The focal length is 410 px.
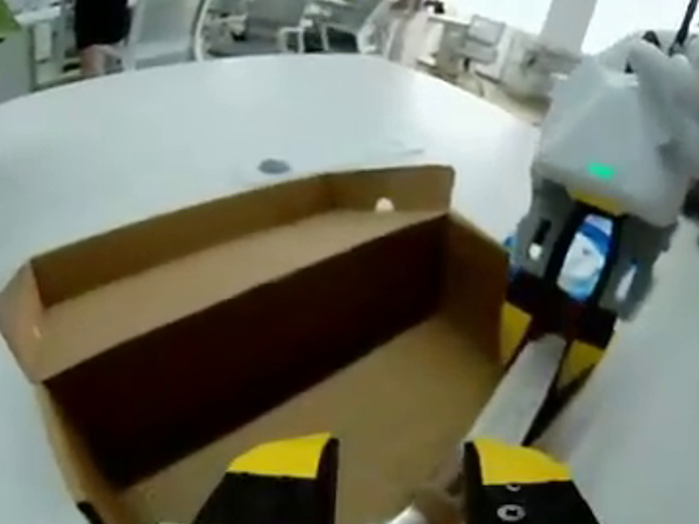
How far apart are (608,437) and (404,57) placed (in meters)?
3.813

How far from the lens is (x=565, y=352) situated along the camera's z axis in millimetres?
221

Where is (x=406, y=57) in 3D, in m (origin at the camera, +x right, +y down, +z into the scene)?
(0.503, -1.943, 3.525)

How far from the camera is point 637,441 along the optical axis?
0.255 meters

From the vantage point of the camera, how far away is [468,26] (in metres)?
3.954

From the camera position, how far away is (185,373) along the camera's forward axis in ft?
0.673

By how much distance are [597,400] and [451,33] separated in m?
4.767

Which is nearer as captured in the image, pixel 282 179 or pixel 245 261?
pixel 245 261

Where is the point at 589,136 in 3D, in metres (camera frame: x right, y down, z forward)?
(0.095, -0.050, 0.139)

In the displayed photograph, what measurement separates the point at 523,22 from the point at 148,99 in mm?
4882

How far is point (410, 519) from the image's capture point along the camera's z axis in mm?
185

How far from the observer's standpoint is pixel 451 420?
0.262m

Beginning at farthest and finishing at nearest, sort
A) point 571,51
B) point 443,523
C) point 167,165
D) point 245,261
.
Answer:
point 571,51 → point 167,165 → point 245,261 → point 443,523

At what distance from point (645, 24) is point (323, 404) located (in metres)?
4.945

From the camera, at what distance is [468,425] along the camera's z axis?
0.260 m

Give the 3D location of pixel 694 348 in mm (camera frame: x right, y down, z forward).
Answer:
(397, 109, 347)

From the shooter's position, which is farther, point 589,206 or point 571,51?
point 571,51

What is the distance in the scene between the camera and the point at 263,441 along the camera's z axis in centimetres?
23.4

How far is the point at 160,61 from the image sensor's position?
70.02 inches

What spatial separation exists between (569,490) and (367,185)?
1.102ft

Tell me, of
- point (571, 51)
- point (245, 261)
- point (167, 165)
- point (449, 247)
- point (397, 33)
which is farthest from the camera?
point (571, 51)

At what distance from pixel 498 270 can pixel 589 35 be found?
4848 millimetres

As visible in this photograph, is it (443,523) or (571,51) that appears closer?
(443,523)
